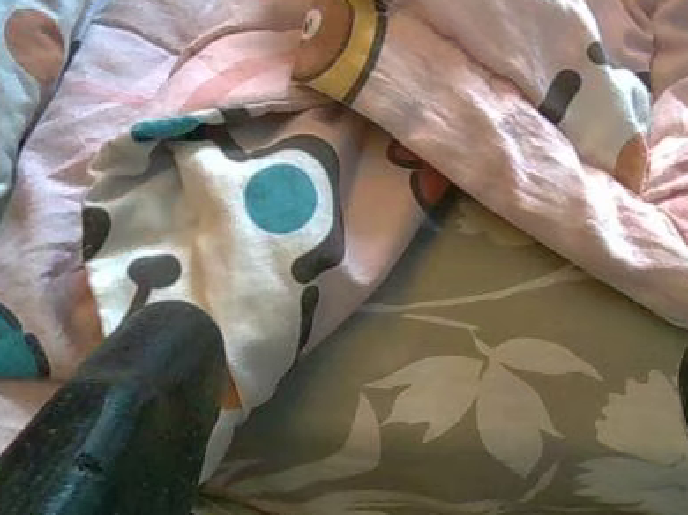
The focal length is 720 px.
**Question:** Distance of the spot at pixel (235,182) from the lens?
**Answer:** Approximately 27 cm.

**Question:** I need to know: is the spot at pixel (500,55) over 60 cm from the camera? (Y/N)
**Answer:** N

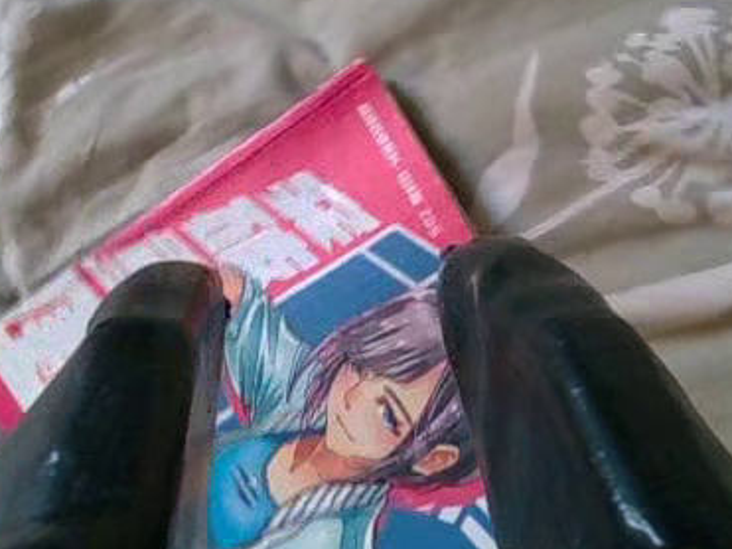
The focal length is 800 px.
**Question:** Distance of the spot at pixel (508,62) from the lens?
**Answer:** Approximately 21 cm.

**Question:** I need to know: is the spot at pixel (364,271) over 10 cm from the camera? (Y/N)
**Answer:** Y

